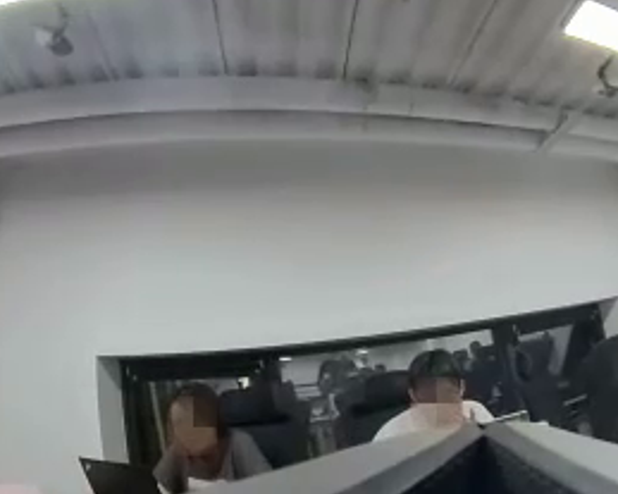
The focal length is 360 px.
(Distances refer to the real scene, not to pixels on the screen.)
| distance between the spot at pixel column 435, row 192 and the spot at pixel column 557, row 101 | 1.25 metres |
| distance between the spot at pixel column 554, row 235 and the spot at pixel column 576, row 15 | 1.66 metres |
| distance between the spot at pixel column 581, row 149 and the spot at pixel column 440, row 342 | 1.62 metres |
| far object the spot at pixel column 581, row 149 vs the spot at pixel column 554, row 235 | The spot at pixel column 554, row 235 |
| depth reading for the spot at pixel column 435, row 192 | 2.29 metres |
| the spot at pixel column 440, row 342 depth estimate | 2.12 metres |
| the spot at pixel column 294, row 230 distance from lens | 2.23 metres |
